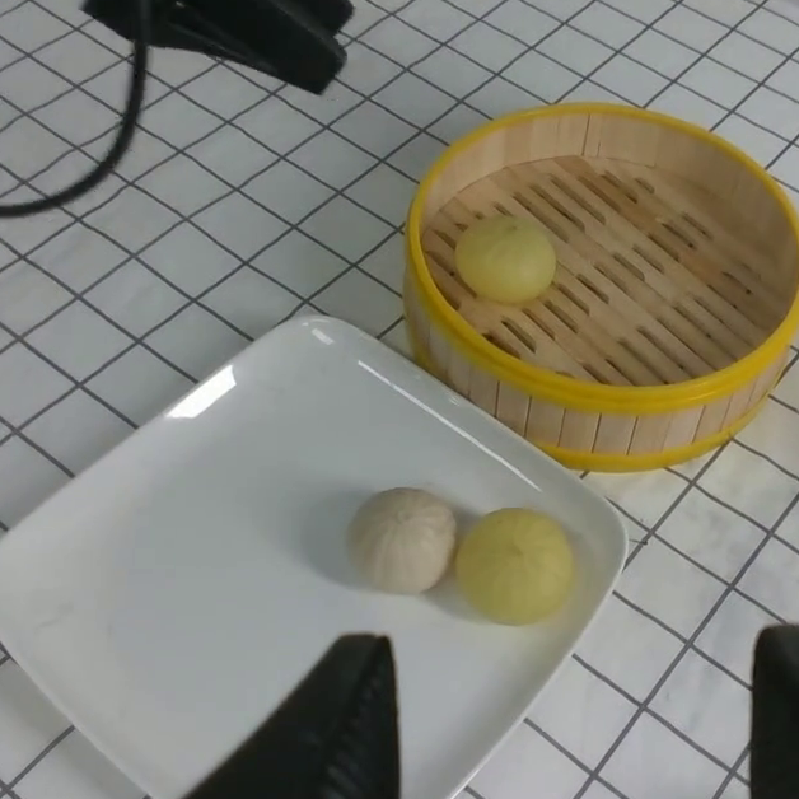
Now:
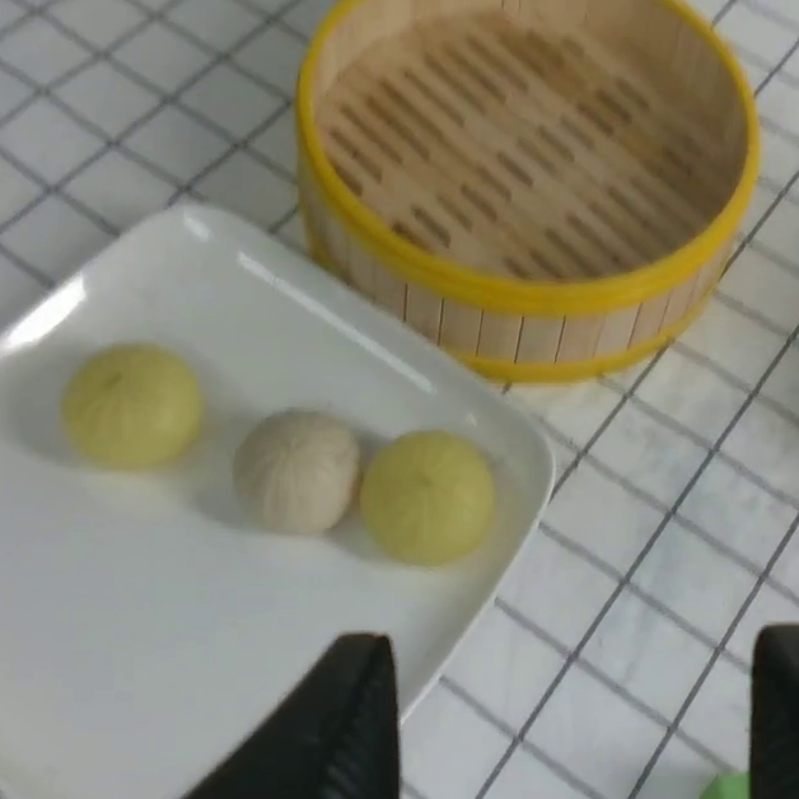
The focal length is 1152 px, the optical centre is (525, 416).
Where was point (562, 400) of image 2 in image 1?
[634, 485]
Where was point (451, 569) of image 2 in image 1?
[535, 627]
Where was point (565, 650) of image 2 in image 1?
[636, 701]
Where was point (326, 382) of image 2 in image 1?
[426, 465]
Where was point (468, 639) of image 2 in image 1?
[549, 687]
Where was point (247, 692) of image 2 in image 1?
hidden
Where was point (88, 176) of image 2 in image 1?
[224, 289]
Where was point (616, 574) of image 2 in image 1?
[681, 637]
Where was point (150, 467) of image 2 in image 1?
[276, 533]
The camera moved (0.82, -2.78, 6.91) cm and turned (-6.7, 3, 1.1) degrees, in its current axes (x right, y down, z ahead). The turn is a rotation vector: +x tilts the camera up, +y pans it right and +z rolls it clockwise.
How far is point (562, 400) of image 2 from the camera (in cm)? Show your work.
Same point in image 1: (634, 485)
Lens distortion: small
With the camera's turn undone = (634, 485) rotated by (6.7, -3, -1.1) degrees = (573, 349)
Parallax in y = 349 − 400 = -51 px
Pixels from centre = 349 − 416 = -67 px
Depth = (focal length × move down − pixels from centre × move ahead) ÷ parallax = (1152 × (-2.78) − (-67) × 6.91) ÷ (-51) = (-3202.56 − (-462.97)) ÷ (-51) = -2739.59 ÷ (-51) = 53.7 cm
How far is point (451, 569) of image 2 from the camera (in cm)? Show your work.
Same point in image 1: (535, 627)
Lens distortion: small
With the camera's turn undone = (535, 627) rotated by (6.7, -3, -1.1) degrees = (478, 491)
Parallax in y = 491 − 569 = -78 px
Pixels from centre = 491 − 416 = 75 px
Depth = (focal length × move down − pixels from centre × move ahead) ÷ parallax = (1152 × (-2.78) − 75 × 6.91) ÷ (-78) = (-3202.56 − 518.25) ÷ (-78) = -3720.81 ÷ (-78) = 47.7 cm
